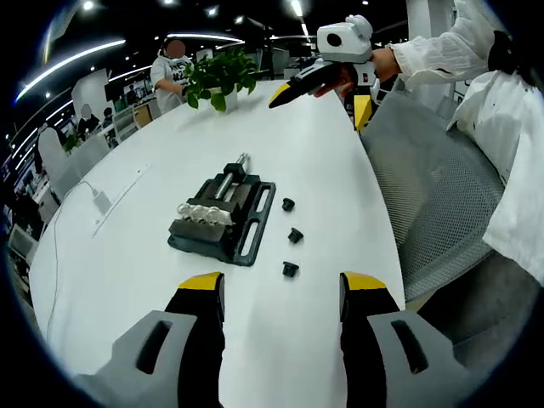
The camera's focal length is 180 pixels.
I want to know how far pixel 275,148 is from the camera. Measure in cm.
Depth: 41.8 centimetres.
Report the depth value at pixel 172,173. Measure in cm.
Around 37.7 centimetres.
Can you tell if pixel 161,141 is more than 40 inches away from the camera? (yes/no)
No.
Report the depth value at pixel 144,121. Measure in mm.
Close to 3399 millimetres.
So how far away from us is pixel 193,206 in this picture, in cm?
It's 21.0 centimetres away.
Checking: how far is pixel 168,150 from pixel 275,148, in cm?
Straight line: 35.6 centimetres.
